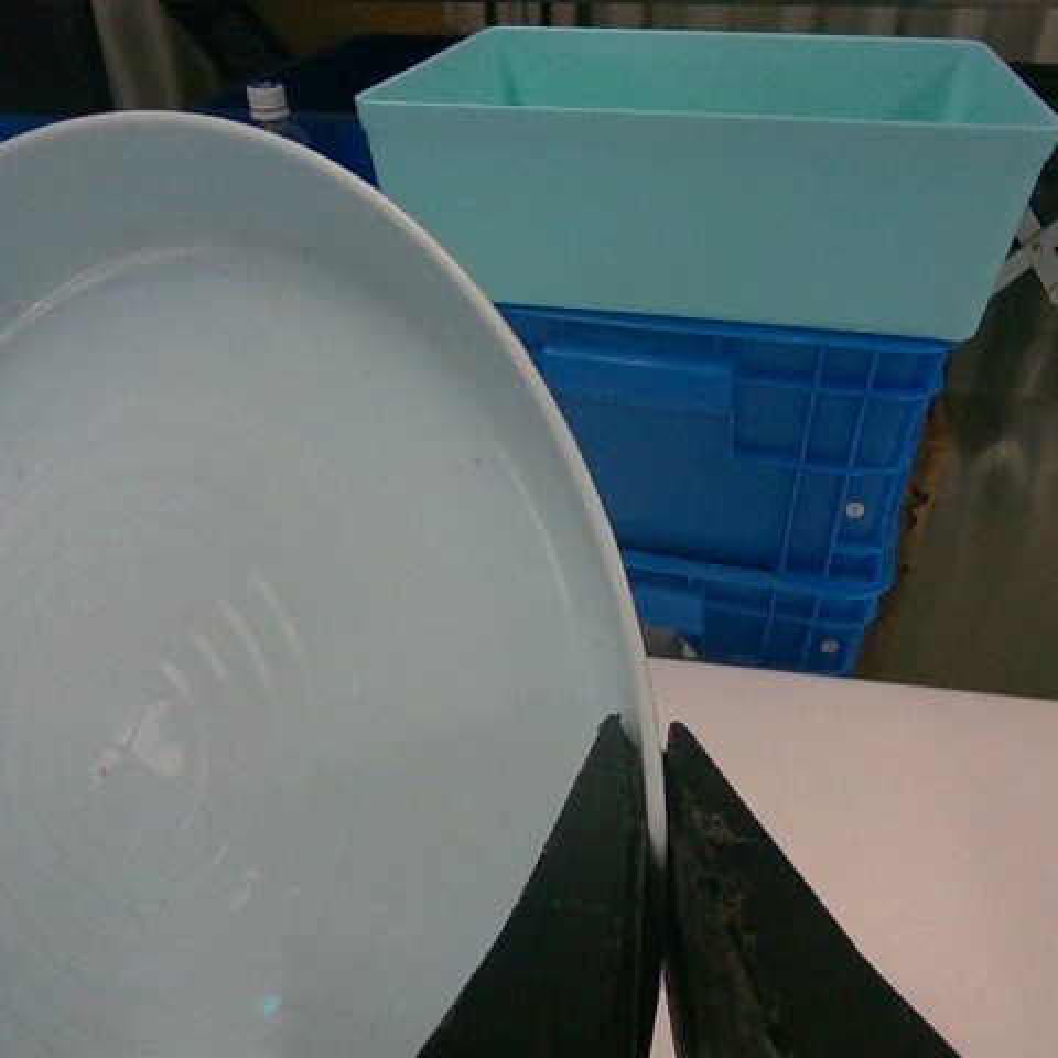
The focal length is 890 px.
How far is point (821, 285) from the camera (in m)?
0.43
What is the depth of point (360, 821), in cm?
11.7
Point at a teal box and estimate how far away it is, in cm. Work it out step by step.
Position in the image: (754, 177)
Opposite edges: (369, 140), (1028, 197)
Apparent span = √((1028 - 369)² + (197 - 140)²) = 661 px
Physical span ≈ 30.9 cm
Distance from the camera = focal length · physical span / apparent span = 890 · 30.9 / 661 = 41.6 cm
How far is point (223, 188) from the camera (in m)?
0.12
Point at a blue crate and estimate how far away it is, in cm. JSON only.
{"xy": [754, 446], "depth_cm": 50.0}
